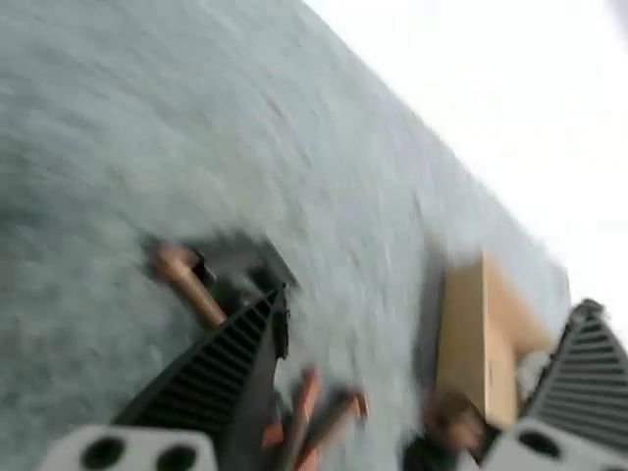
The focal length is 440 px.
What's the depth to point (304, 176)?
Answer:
It's roughly 28.4 centimetres from the lens.
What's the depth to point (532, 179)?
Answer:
It's roughly 61.3 centimetres from the lens.
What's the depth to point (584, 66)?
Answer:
It's roughly 46.9 centimetres from the lens.
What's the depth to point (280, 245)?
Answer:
It's roughly 24.6 centimetres from the lens.
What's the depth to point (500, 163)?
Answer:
It's roughly 58.6 centimetres from the lens.
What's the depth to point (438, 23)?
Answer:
It's roughly 43.0 centimetres from the lens.
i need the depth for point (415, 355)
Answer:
Estimated at 29.7 centimetres.
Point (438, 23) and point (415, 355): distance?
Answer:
It comes to 32.0 centimetres.
